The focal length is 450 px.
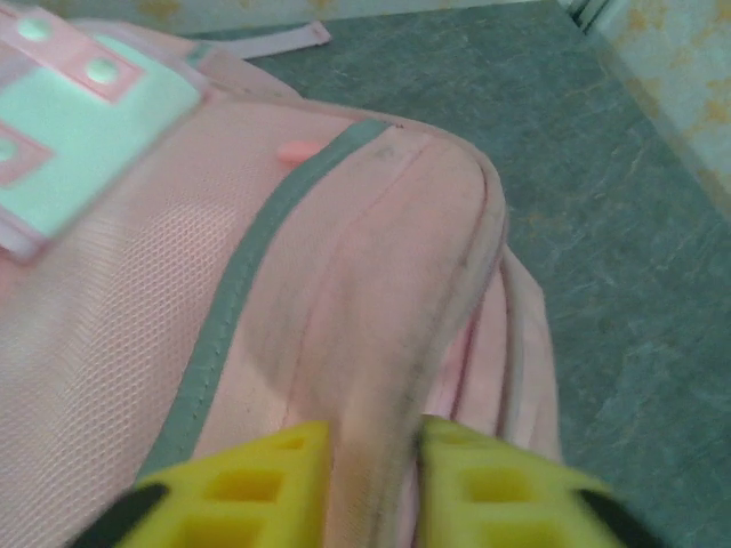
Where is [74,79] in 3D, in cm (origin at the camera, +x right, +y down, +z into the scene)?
(-12.0, -8.3, 18.7)

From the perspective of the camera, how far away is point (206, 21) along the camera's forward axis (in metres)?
0.393

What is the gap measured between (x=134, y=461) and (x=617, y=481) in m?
0.315

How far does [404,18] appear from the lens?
45.9cm

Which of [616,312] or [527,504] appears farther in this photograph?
[616,312]

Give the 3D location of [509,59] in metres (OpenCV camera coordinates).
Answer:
(0.157, -0.225, 0.466)

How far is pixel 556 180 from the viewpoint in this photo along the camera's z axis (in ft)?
1.335

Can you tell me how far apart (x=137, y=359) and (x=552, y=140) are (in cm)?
42.1

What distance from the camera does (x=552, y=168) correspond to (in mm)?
413

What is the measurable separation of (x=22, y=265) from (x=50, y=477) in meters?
0.077

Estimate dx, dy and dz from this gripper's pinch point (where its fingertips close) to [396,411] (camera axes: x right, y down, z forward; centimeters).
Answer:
(0.6, -1.0, -1.1)

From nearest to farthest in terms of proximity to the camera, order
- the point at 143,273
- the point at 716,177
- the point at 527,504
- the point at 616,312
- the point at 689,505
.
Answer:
the point at 527,504, the point at 143,273, the point at 689,505, the point at 616,312, the point at 716,177

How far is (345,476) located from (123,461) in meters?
0.059

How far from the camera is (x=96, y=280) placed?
0.135 meters

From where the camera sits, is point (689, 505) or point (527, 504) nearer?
point (527, 504)

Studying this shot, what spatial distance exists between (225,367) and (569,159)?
0.412m

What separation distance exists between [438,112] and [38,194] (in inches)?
13.27

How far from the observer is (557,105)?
0.451 metres

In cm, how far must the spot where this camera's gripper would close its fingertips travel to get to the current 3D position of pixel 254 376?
3.0

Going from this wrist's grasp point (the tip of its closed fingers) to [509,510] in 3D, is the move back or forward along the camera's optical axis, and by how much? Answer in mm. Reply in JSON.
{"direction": "back", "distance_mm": 35}

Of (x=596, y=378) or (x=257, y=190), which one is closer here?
(x=257, y=190)

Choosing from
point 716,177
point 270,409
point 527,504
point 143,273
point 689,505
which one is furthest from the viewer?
point 716,177

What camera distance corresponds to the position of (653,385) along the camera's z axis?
1.112 feet

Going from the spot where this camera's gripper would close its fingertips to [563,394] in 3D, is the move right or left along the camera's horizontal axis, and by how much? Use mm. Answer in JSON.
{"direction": "right", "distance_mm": 145}

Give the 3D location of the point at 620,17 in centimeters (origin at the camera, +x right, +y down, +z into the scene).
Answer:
(31.2, -30.8, 53.2)

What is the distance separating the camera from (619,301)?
0.365 meters

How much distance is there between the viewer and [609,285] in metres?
0.369
